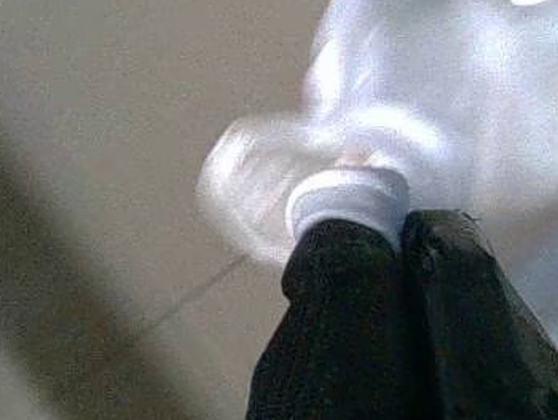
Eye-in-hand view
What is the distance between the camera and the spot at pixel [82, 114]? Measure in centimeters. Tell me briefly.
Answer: About 92.1 centimeters.
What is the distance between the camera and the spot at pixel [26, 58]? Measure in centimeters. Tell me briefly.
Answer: About 93.3 centimeters.
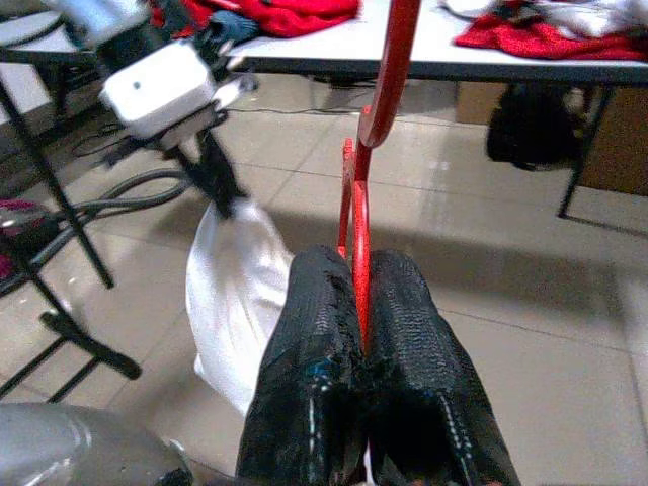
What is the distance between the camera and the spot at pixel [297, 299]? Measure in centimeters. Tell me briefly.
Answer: About 7.2 centimeters.
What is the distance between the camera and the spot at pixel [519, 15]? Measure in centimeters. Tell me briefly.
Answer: About 52.4 centimeters.
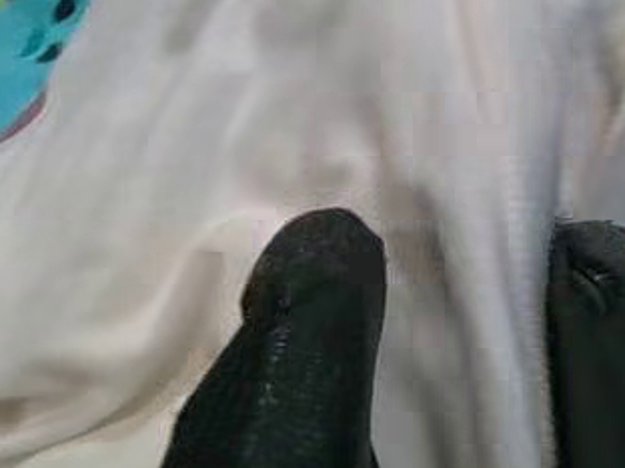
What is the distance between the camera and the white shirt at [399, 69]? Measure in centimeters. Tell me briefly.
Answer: About 10.9 centimeters.
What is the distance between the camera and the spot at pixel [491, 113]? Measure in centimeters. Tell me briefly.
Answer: About 9.7 centimeters.
